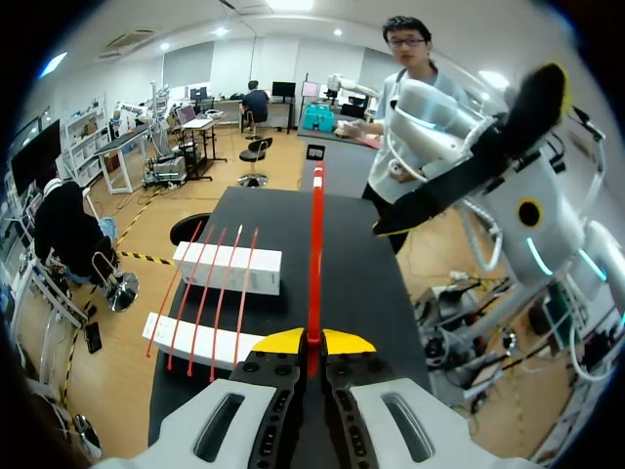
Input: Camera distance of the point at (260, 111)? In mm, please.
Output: about 3038 millimetres
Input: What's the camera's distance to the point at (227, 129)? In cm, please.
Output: about 408.9 centimetres
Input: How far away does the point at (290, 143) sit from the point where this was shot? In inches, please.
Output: about 143.9 inches
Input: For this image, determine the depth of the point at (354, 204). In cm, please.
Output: about 91.2 centimetres
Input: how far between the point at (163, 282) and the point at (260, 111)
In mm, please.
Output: about 3162 millimetres
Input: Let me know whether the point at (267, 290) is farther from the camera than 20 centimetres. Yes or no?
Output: yes
